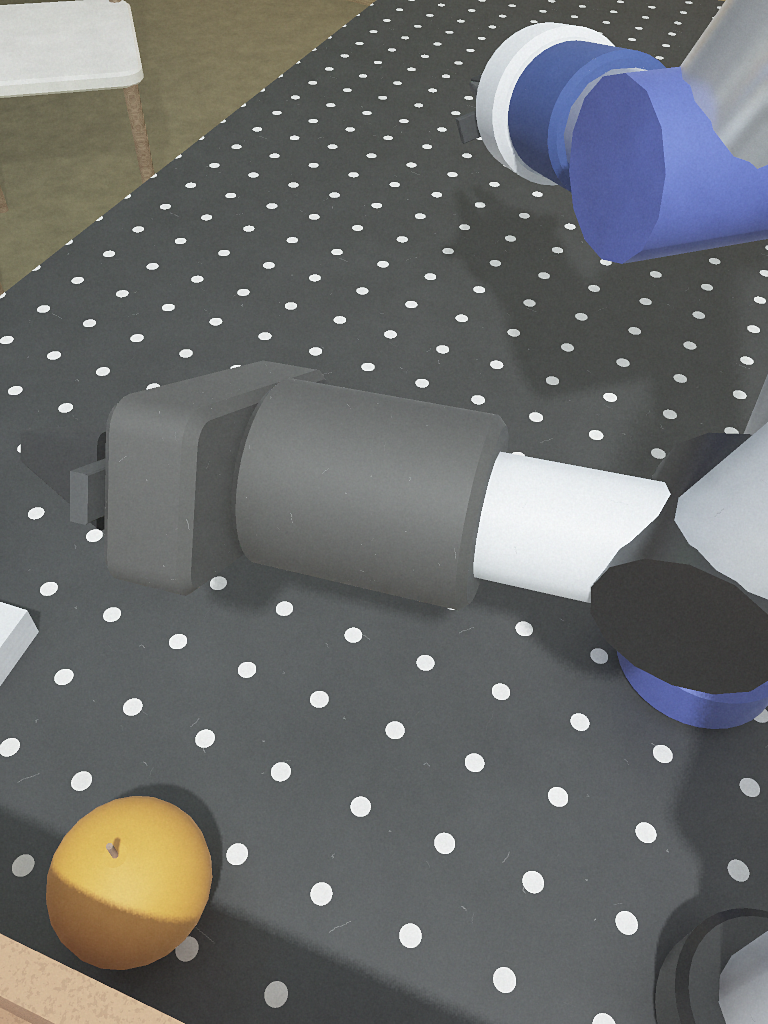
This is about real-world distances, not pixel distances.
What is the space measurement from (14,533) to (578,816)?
0.35m

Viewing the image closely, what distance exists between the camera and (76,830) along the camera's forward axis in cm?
32.7

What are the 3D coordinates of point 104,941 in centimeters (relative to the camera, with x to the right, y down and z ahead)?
(-10.4, 16.0, 30.6)

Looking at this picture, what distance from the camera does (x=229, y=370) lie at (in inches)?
11.73

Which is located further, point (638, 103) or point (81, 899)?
point (81, 899)

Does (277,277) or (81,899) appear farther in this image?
(277,277)

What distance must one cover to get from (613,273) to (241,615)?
17.28 inches

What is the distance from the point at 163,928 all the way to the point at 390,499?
19.6 centimetres

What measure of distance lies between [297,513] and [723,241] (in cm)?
19.1

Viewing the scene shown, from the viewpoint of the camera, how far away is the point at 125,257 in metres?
0.68

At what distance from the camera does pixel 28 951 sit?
23.8cm

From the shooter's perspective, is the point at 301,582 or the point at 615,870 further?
the point at 301,582

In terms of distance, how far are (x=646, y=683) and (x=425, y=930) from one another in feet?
0.53

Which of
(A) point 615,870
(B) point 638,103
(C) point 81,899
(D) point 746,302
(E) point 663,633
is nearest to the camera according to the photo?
(E) point 663,633

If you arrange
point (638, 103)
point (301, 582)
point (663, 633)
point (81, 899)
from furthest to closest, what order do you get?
point (301, 582) > point (81, 899) > point (638, 103) > point (663, 633)

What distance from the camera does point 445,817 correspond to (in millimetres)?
387

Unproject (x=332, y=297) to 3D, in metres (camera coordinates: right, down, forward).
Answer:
(-0.041, -0.171, 0.654)

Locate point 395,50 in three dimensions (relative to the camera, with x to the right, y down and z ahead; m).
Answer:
(0.014, -0.552, 0.983)

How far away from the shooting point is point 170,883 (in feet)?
1.03

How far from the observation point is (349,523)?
249 mm

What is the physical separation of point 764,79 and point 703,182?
0.109 ft

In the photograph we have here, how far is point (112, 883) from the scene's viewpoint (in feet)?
1.01

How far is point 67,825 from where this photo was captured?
379 millimetres
